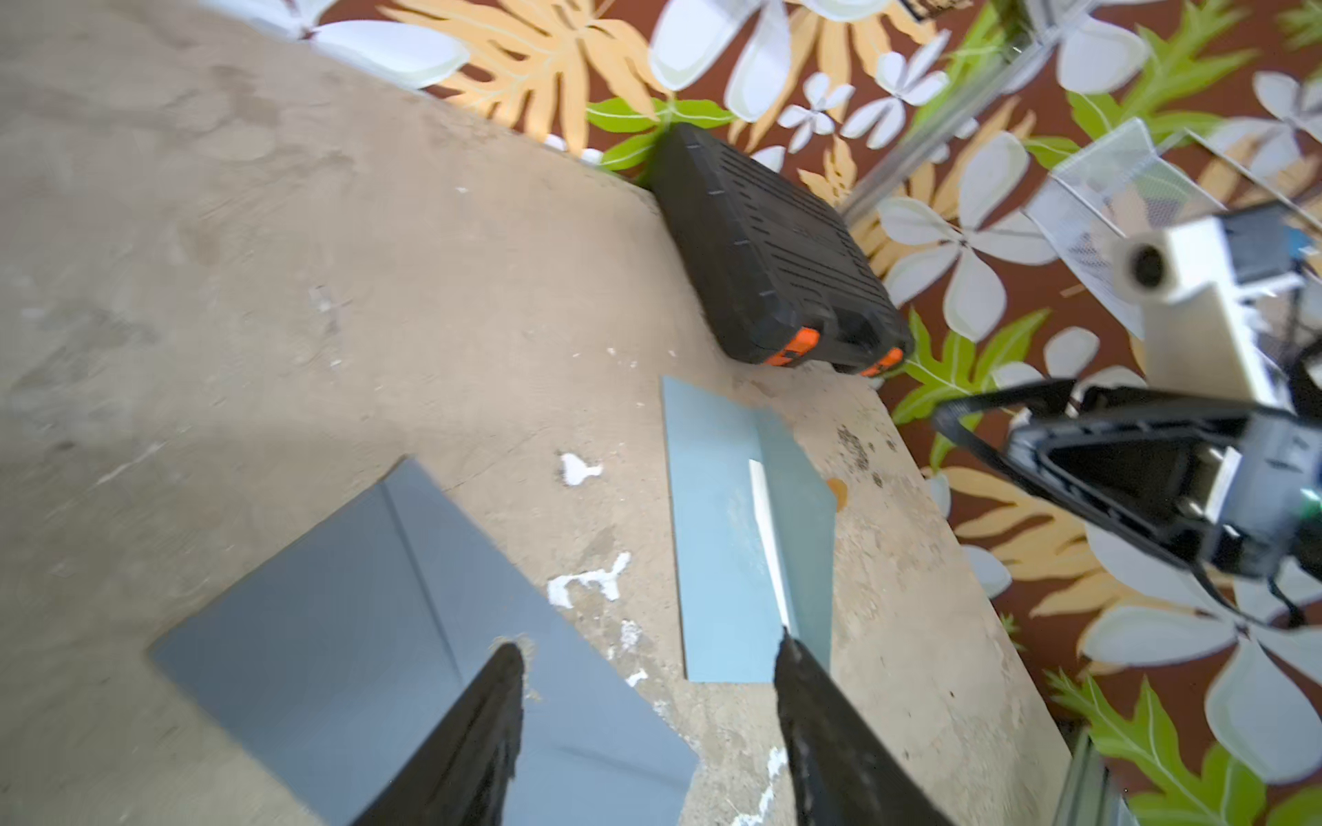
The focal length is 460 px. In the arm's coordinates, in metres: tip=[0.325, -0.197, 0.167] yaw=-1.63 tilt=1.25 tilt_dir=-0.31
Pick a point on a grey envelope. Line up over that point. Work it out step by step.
Grey envelope: at (332, 655)
Spot straight below the gripper: (436, 744)
Gap right in the picture ≈ -0.049 m
Gap up in the picture ≈ 0.025 m
Picture right, in the arm's axes = (cos(yaw), sin(yaw)) = (cos(-1.63), sin(-1.63)) = (-0.059, -0.998)
Picture up, in the arm's axes = (-sin(yaw), cos(yaw)) = (0.998, -0.059)
Move = gap right × picture right + gap up × picture up = -0.049 × (-0.059, -0.998) + 0.025 × (0.998, -0.059) = (0.028, 0.047) m
Goal = tip + move = (0.325, -0.197) + (0.028, 0.047) = (0.353, -0.150) m
Length of the move = √(0.028² + 0.047²) = 0.055 m
Lined up before the move (within 0.02 m)? 0.055 ≥ 0.02, so no
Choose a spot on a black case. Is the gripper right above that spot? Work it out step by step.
Black case: at (778, 268)
Spot straight below the gripper: (436, 744)
Gap right in the picture ≈ 0.204 m
Gap up in the picture ≈ 0.381 m
Picture right, in the arm's axes = (cos(yaw), sin(yaw)) = (cos(-1.63), sin(-1.63)) = (-0.059, -0.998)
Picture up, in the arm's axes = (-sin(yaw), cos(yaw)) = (0.998, -0.059)
Move = gap right × picture right + gap up × picture up = 0.204 × (-0.059, -0.998) + 0.381 × (0.998, -0.059) = (0.368, -0.226) m
Goal = tip + move = (0.325, -0.197) + (0.368, -0.226) = (0.693, -0.423) m
Length of the move = √(0.368² + (-0.226)²) = 0.432 m
Lined up (within 0.02 m)? 0.432 ≥ 0.02, so no
